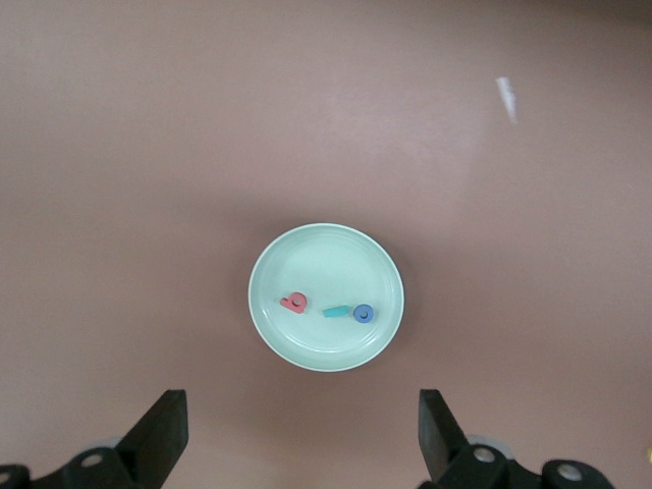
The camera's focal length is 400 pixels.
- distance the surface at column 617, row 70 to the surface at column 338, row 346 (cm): 46.9
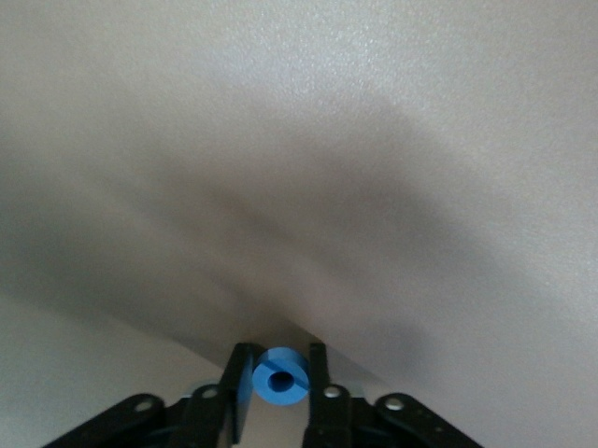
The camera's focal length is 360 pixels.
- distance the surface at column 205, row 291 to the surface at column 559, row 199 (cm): 14.2
